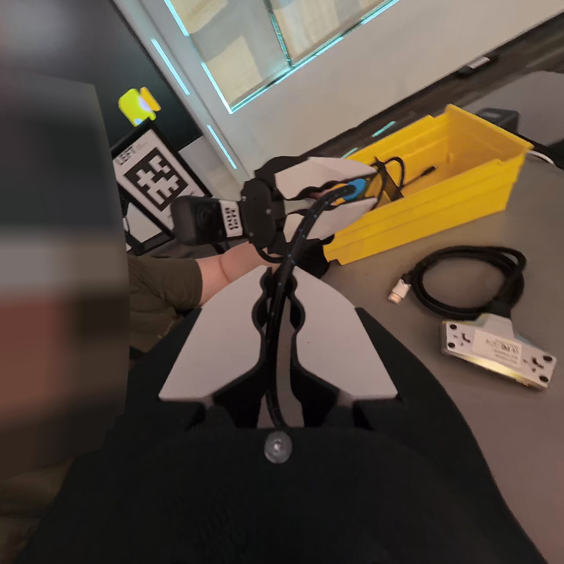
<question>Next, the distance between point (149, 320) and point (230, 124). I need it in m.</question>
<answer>Just about 2.726 m.</answer>
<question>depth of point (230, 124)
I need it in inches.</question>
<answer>I'd say 98.0 in.</answer>
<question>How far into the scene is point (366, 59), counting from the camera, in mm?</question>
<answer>The camera is 2154 mm from point (366, 59).</answer>
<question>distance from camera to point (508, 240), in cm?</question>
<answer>About 34.0 cm.</answer>
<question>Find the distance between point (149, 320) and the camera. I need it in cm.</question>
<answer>Around 39.6 cm.</answer>
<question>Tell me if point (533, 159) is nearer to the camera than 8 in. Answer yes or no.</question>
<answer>no</answer>
